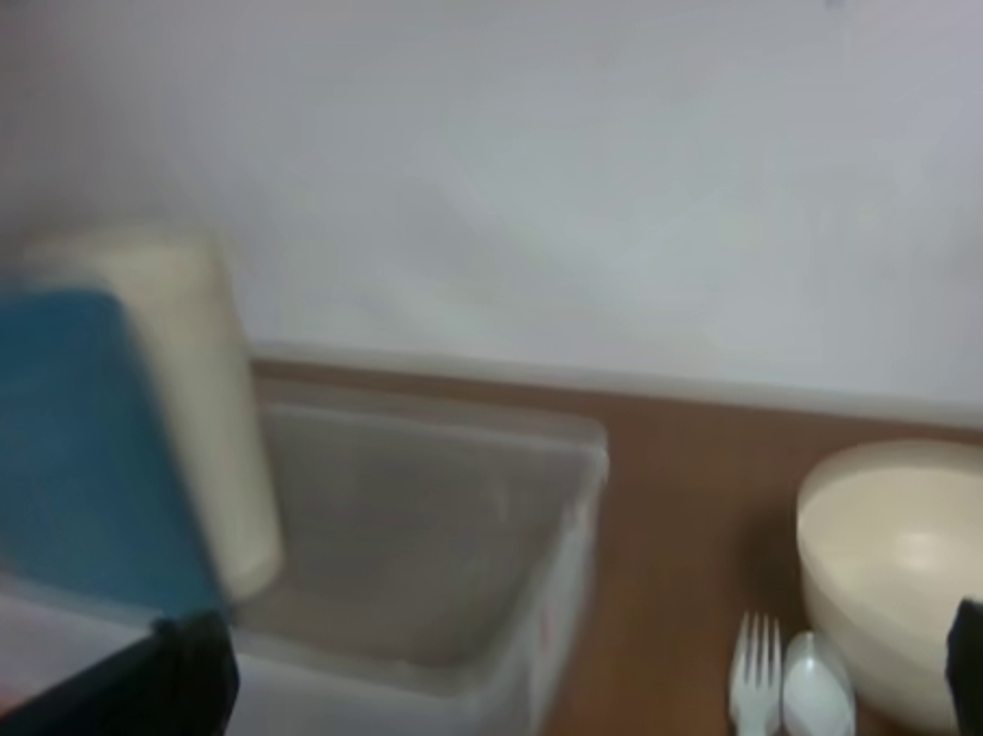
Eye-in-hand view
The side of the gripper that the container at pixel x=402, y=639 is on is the left.
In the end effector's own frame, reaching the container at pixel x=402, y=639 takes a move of 9.7 cm to the left, 22.0 cm down and 22.7 cm forward.
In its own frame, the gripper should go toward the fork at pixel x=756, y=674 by 9.2 cm to the right and 20.9 cm down.
